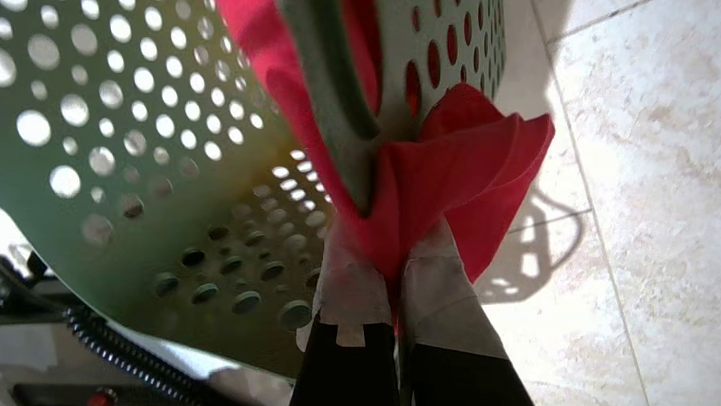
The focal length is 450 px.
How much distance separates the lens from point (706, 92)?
418mm

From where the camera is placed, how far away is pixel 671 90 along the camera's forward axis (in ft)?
1.39

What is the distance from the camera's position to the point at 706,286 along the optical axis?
502mm

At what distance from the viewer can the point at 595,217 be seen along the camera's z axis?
0.50m

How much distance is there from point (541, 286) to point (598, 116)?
21.8 cm

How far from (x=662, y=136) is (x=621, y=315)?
0.23 meters

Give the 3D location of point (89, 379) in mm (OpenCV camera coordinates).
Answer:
(-317, 205, 499)

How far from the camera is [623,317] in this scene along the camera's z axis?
54.9 centimetres

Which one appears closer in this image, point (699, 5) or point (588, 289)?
point (699, 5)

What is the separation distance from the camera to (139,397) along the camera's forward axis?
49.4 cm

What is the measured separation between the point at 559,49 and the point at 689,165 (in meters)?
0.17

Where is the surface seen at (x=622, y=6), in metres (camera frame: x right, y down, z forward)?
(0.231, -0.173, 0.407)

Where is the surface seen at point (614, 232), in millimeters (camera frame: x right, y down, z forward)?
(282, 33, 503)

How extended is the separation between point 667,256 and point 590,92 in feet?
0.69

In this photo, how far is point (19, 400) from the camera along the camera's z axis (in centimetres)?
55.9

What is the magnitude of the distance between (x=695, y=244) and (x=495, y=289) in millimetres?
219

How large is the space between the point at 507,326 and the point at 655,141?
0.29 meters

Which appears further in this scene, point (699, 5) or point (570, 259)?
point (570, 259)

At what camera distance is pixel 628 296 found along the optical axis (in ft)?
1.75

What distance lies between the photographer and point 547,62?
44.5cm
